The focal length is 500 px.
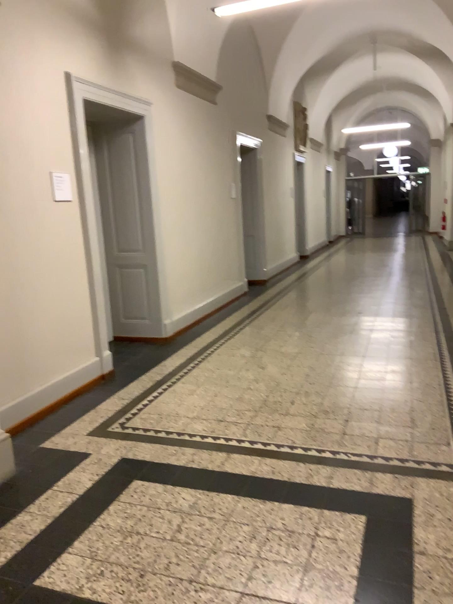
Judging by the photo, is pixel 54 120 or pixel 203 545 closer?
pixel 203 545

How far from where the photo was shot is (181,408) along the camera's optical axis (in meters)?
3.66

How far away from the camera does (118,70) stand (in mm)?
4578

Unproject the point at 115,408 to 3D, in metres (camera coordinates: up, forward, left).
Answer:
(-0.82, 3.67, 0.80)

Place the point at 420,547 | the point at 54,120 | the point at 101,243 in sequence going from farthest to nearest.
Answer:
the point at 101,243 → the point at 54,120 → the point at 420,547

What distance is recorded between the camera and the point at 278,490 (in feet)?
8.33

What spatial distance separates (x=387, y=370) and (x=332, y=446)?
1.45 meters

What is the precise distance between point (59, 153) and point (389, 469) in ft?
10.2

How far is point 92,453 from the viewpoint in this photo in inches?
119

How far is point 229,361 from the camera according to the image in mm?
4688

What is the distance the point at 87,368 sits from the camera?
4.11m

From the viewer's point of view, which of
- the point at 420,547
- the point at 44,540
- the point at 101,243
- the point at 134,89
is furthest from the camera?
the point at 134,89

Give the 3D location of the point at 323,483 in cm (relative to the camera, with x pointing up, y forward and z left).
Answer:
(-97, 258, -50)

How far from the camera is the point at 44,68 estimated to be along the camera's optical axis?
3.60 meters

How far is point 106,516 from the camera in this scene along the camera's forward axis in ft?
7.81

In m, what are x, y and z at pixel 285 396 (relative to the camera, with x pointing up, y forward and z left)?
(-0.76, 3.79, -0.45)

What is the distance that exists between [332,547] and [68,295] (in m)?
2.66

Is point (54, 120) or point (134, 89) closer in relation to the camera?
point (54, 120)

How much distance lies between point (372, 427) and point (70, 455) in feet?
6.16

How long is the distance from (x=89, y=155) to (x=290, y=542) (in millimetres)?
3220

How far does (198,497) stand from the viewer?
2510 mm

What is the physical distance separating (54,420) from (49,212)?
1.48 m
